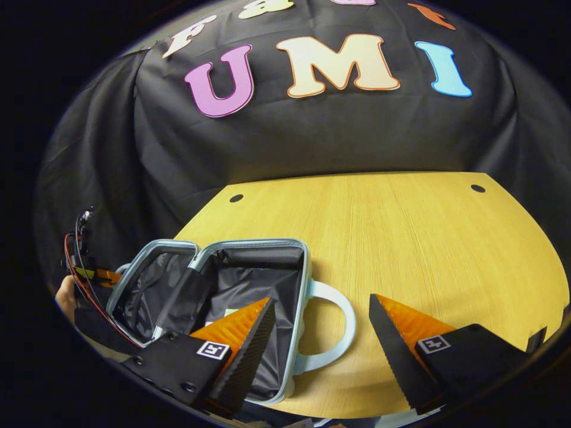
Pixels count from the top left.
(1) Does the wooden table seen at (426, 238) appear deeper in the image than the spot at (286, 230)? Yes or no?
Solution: no
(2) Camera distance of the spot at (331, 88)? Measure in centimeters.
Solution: About 45.2 centimeters.
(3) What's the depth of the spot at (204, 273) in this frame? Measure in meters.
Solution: Looks like 0.332 meters.
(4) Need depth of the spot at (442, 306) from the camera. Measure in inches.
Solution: About 7.2 inches from the camera.
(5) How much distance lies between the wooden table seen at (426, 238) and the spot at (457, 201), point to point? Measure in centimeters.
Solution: roughly 21.9 centimeters
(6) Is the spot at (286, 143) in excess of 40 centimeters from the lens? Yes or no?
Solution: yes
